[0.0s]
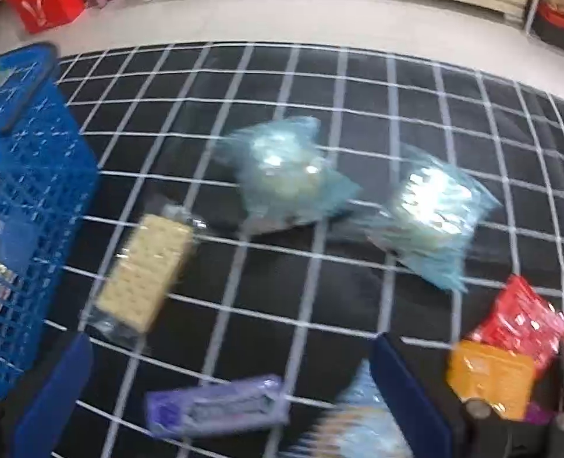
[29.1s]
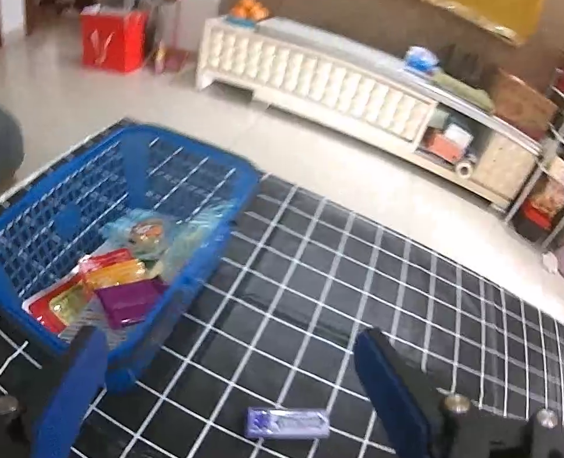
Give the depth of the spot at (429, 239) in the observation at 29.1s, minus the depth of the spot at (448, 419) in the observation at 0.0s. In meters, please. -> 1.241 meters
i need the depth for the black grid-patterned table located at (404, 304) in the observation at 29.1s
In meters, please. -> 0.451 meters
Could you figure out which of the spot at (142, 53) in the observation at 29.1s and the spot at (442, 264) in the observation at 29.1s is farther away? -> the spot at (142, 53) in the observation at 29.1s
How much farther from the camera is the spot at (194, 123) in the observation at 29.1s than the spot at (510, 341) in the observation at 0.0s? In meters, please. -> 1.291 meters
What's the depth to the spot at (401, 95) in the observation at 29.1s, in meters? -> 1.457 meters
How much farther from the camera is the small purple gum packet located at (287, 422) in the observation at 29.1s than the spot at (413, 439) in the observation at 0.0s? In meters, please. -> 0.210 meters
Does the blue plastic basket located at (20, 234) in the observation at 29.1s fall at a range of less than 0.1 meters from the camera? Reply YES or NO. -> NO
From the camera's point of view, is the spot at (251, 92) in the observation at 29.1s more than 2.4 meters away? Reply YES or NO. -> NO
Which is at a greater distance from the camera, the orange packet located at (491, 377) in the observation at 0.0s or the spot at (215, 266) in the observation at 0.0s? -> the spot at (215, 266) in the observation at 0.0s
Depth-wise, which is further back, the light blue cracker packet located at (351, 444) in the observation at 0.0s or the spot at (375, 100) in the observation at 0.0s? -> the spot at (375, 100) in the observation at 0.0s
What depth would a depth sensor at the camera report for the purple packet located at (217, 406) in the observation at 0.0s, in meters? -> 0.180 meters
